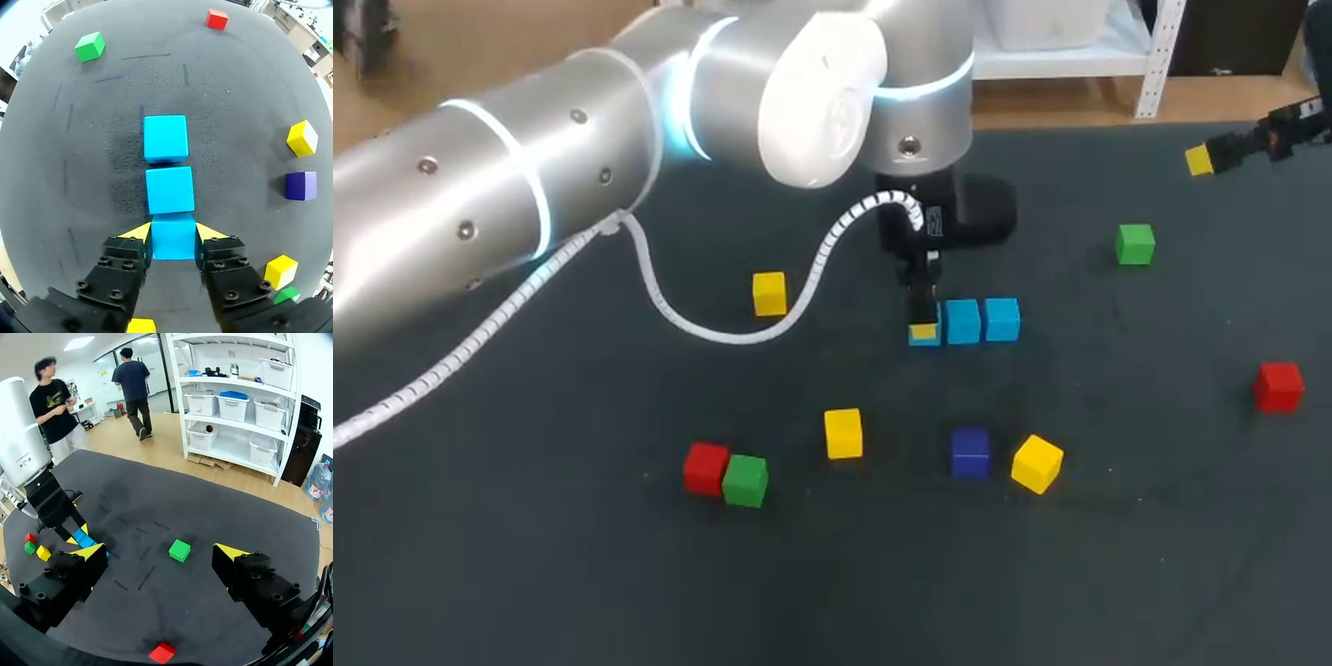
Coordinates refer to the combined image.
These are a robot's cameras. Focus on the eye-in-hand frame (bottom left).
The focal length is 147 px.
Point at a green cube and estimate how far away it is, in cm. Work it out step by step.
Location: (179, 550)
Edge pixels: (174, 559), (184, 541)
Size in the image = √((184 - 174)² + (559 - 541)²) = 21 px
True size ≈ 3.7 cm
Distance = focal length · true size / size in the image = 147 · 3.7 / 21 = 25.9 cm
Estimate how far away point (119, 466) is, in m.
0.535
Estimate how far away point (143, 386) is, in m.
1.595
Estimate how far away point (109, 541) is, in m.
0.321
